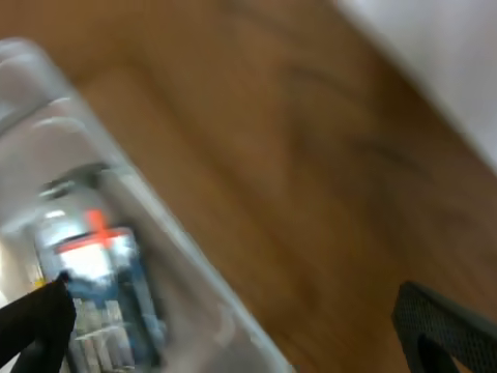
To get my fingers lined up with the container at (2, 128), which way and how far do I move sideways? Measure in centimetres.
Left 20.8 centimetres.
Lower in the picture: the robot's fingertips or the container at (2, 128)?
The robot's fingertips.
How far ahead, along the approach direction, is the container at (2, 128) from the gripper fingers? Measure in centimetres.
22.1 centimetres.
